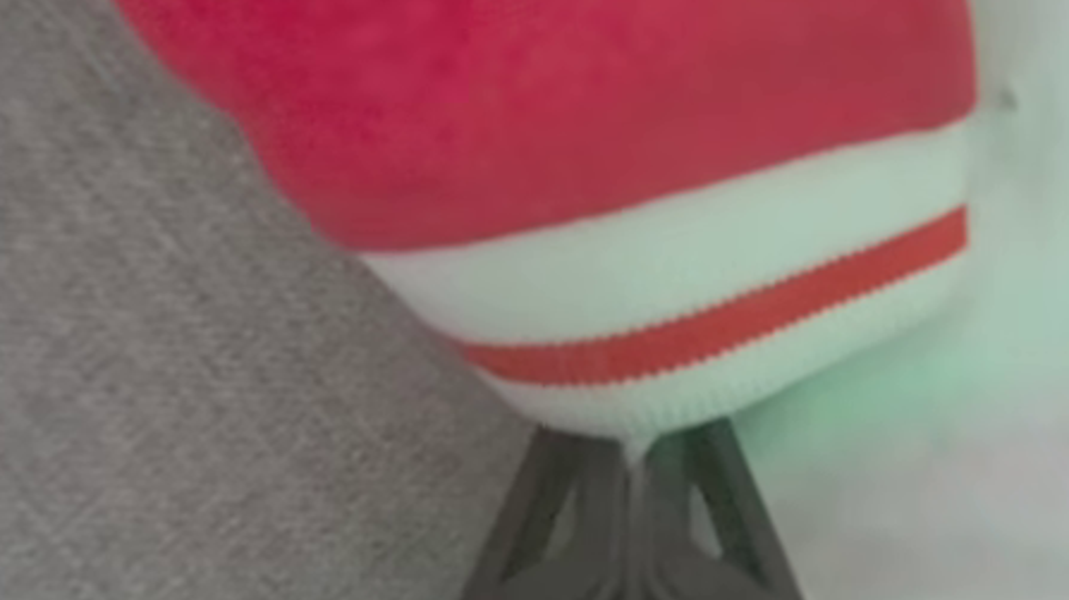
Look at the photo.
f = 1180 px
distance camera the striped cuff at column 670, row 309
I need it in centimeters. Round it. 8 cm
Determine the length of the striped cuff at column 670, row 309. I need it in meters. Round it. 0.04 m
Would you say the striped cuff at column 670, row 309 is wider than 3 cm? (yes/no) no
